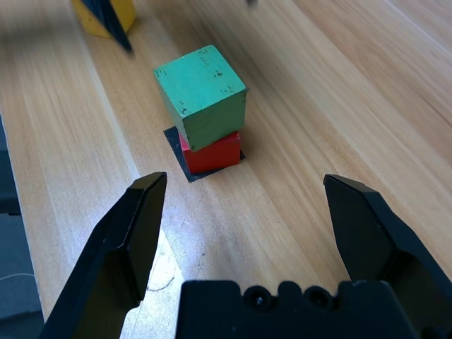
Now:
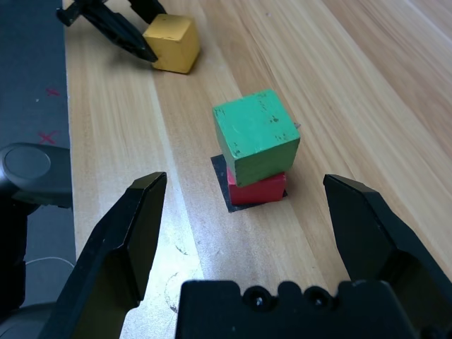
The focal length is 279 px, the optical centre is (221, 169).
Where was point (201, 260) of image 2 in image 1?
[167, 234]
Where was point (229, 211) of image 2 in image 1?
[189, 181]
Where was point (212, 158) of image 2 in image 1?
[165, 131]
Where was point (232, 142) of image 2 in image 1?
[177, 101]
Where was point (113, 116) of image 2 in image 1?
[51, 102]
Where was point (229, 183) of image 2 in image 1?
[184, 149]
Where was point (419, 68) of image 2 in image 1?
[355, 23]
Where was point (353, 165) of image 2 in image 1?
[305, 120]
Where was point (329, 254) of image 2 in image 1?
[292, 207]
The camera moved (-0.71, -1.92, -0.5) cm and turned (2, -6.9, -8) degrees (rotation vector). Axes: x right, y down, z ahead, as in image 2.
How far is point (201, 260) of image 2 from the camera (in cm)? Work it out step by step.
Match in image 1: (167, 234)
Lens distortion: small
Without the rotation = (167, 234) rotated by (-2, 6.9, 8) degrees = (192, 237)
Parallax in y = 237 - 260 = -23 px
Pixels from centre = 237 - 169 = 68 px
Depth = (focal length * move down - pixels from centre * move ahead) / parallax = (279 * (-1.92) - 68 * (-0.5)) / (-23) = (-535.68 - (-34)) / (-23) = -501.68 / (-23) = 21.8 cm
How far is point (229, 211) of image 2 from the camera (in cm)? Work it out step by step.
Match in image 1: (189, 181)
Lens distortion: small
Without the rotation = (189, 181) rotated by (-2, 6.9, 8) degrees = (221, 188)
Parallax in y = 188 - 211 = -23 px
Pixels from centre = 188 - 169 = 19 px
Depth = (focal length * move down - pixels from centre * move ahead) / parallax = (279 * (-1.92) - 19 * (-0.5)) / (-23) = (-535.68 - (-9.5)) / (-23) = -526.18 / (-23) = 22.9 cm
